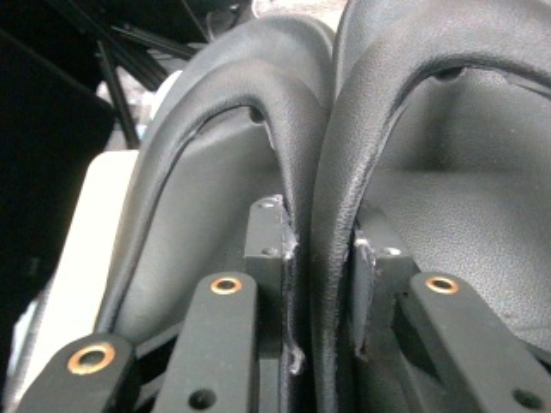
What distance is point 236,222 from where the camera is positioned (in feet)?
0.521

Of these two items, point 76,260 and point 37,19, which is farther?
point 37,19

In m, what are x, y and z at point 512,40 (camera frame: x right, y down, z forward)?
(0.053, -0.037, 0.081)

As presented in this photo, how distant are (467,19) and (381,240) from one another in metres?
0.055

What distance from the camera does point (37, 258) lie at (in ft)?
3.683

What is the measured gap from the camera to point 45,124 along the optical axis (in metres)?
1.082

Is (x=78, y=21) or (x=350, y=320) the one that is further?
(x=78, y=21)

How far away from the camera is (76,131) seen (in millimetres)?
1175

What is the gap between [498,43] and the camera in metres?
0.082

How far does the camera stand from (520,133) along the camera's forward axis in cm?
12.7

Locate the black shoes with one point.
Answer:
(322, 172)

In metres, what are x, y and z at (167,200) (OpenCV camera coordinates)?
(-0.049, -0.003, 0.173)

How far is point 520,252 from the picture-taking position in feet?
0.362

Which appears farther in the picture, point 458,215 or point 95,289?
point 95,289

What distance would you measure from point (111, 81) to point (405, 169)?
1.350 metres

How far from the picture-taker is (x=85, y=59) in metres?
1.215

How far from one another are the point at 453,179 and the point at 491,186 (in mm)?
12
